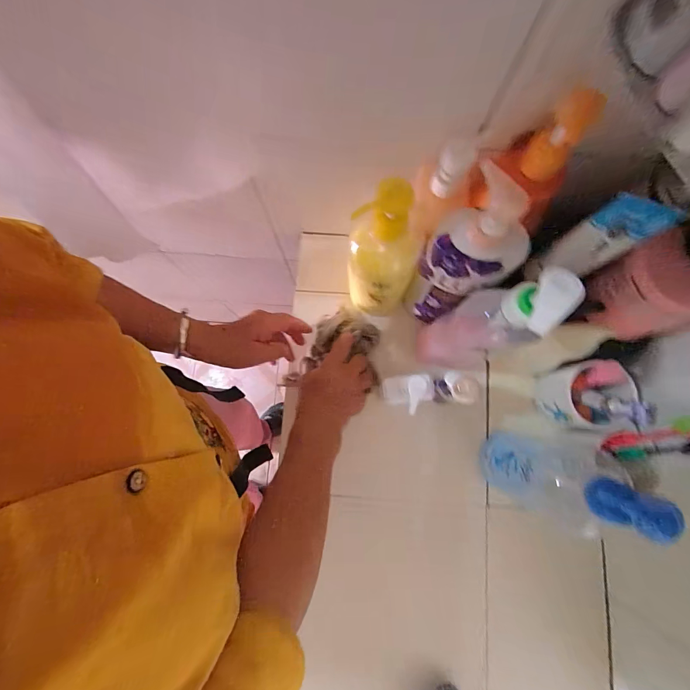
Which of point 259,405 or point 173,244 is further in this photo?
point 259,405

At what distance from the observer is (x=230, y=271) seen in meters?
0.731

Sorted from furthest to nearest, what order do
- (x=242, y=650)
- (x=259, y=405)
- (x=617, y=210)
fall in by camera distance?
(x=259, y=405) > (x=617, y=210) > (x=242, y=650)

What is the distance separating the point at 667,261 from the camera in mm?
329

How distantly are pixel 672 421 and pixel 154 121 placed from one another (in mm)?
580

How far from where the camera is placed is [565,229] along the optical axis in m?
0.342

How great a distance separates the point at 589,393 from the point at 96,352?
0.514 meters

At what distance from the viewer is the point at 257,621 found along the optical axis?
0.247m

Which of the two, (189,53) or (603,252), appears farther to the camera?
(603,252)

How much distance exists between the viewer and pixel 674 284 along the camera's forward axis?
0.333m

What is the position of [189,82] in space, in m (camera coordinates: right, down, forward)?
(-0.115, -0.193, 0.257)

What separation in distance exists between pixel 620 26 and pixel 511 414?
0.423 meters

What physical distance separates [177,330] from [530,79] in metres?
0.412

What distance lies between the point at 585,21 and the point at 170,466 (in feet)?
1.335

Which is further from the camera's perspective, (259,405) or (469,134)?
(259,405)

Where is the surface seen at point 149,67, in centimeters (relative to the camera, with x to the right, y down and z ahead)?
(-13.8, -19.6, 24.7)

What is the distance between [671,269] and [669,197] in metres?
0.073

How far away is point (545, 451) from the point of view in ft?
1.441

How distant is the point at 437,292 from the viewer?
1.344ft

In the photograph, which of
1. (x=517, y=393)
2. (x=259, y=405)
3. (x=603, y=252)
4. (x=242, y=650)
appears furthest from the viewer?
(x=259, y=405)

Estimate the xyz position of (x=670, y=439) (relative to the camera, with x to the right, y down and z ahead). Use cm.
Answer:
(34.2, 9.9, 36.7)

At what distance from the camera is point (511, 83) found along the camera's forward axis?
27.9 cm

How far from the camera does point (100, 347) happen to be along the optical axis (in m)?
0.250
